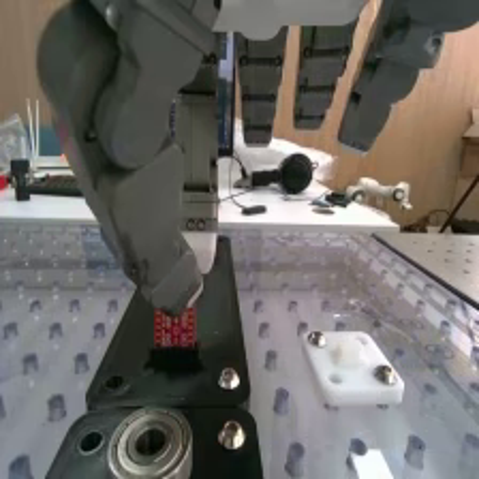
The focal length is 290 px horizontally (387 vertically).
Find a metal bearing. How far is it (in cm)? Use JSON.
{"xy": [150, 443], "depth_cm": 8.9}
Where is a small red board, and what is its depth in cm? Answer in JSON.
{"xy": [180, 332], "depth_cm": 14.1}
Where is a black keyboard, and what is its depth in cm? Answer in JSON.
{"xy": [58, 184], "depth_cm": 82.1}
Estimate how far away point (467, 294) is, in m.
0.243
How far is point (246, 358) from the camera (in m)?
0.145
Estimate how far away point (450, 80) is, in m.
2.616
